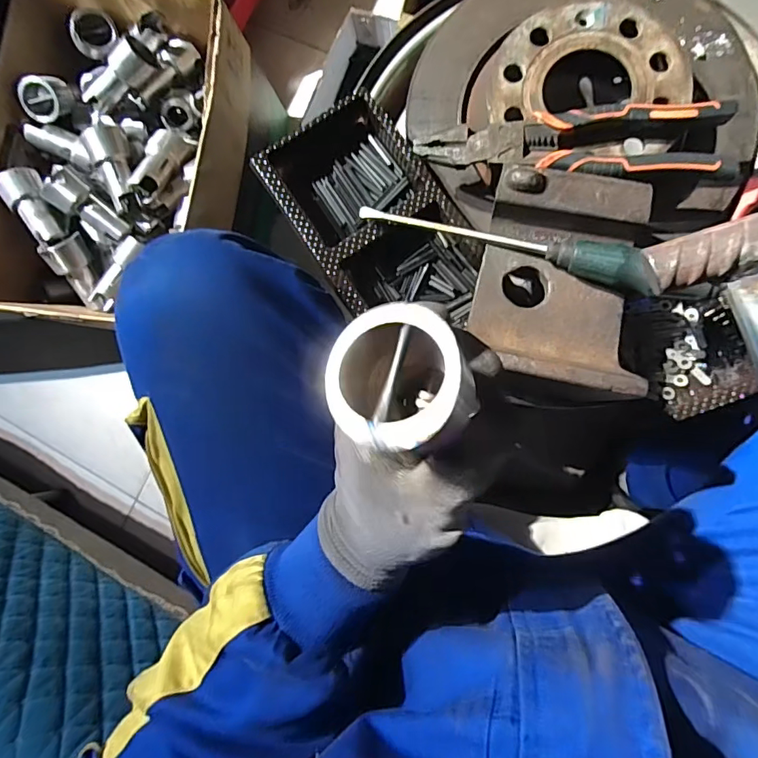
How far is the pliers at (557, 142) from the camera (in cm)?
36.5
